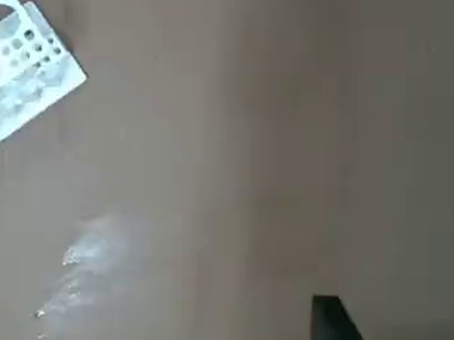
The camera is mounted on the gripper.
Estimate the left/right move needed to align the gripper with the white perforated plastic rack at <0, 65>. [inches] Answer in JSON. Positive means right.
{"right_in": -6.3}

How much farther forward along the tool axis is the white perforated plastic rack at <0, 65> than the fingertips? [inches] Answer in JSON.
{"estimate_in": 13.3}

